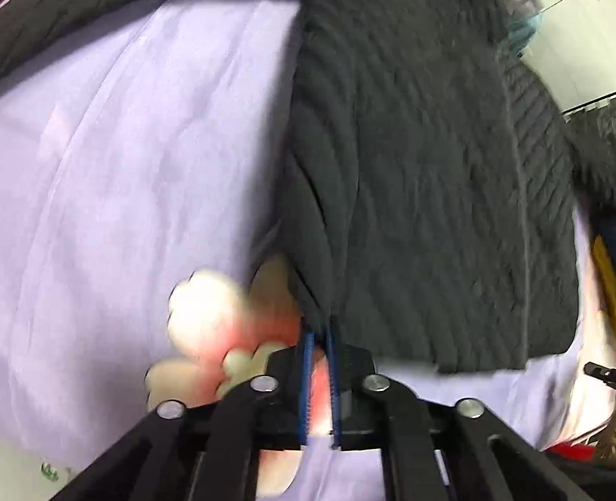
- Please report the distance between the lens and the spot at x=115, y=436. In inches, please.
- It's roughly 5.1 in from the lens.
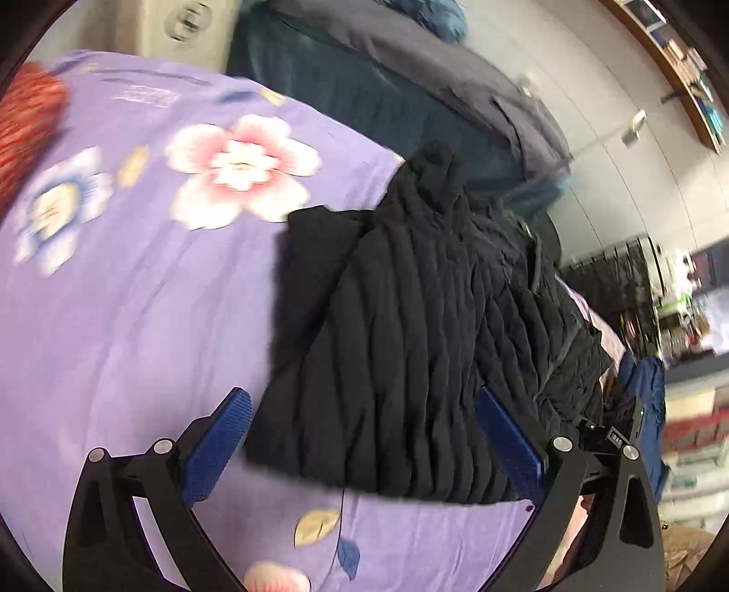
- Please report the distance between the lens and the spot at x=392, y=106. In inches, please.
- It's roughly 27.2 in from the lens.
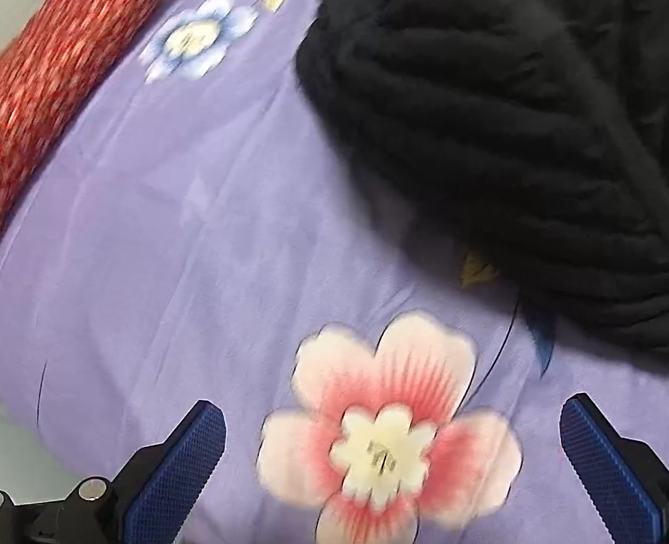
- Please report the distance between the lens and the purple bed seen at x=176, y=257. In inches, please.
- It's roughly 11.7 in from the lens.
